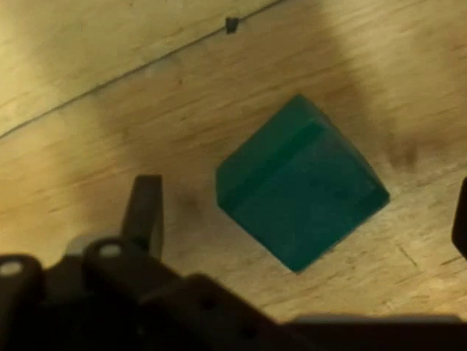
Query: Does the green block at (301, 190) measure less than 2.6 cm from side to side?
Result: nope
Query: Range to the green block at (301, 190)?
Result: About 15.5 cm from the camera.
